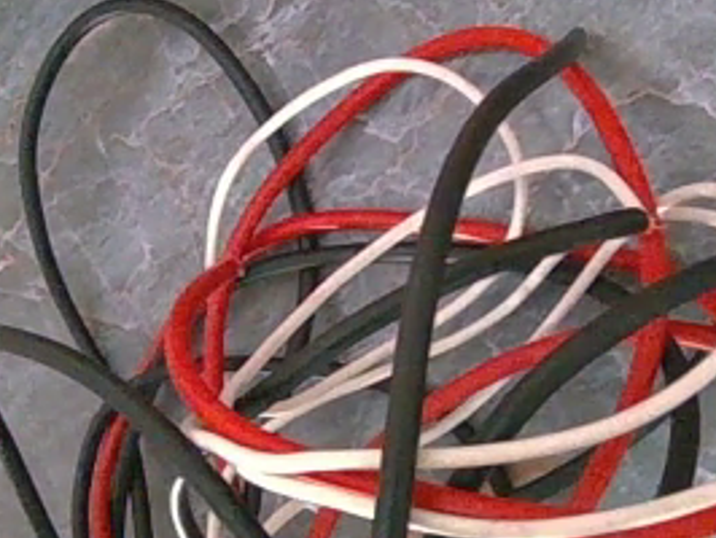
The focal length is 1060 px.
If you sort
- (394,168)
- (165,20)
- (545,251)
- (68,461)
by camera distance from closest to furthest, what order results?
(545,251)
(394,168)
(165,20)
(68,461)

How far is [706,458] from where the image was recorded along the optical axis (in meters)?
0.146

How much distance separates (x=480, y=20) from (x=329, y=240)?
0.143 ft

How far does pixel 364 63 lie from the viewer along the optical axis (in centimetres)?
16.7

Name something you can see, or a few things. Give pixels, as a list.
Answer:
- black cable (413,367)

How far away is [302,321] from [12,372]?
0.080 m

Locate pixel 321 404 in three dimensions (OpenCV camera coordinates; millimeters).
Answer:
(-6, 22, 171)

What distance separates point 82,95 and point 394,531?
0.436ft

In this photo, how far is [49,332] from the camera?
21.4 centimetres

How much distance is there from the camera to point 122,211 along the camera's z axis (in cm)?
20.1

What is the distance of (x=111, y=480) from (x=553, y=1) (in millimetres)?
117

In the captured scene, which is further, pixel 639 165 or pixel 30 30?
pixel 30 30

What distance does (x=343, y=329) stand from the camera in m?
0.167

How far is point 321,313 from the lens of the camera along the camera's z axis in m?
0.177

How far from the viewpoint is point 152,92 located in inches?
7.67

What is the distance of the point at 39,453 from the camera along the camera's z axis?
0.218 m

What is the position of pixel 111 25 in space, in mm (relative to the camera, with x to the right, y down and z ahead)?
(-46, -46, 199)

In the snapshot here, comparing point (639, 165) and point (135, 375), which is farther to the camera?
point (135, 375)
